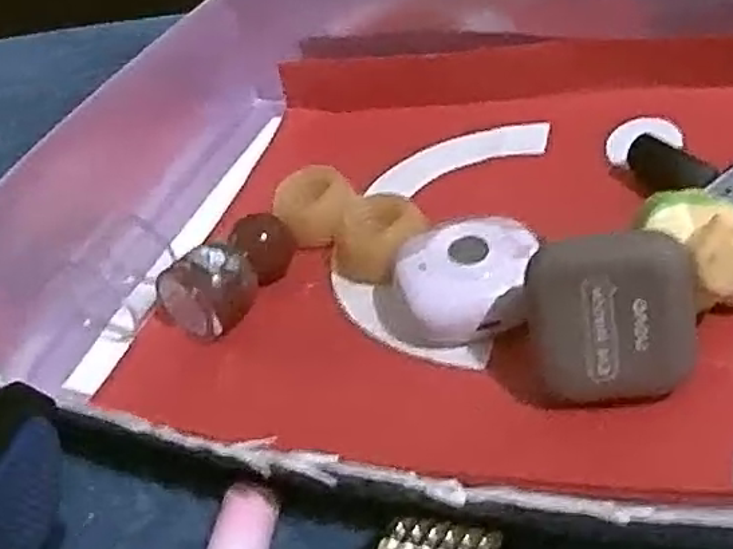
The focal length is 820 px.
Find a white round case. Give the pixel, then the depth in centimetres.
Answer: (462,281), 26.2cm
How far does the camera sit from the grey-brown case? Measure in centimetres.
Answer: About 22.3cm.
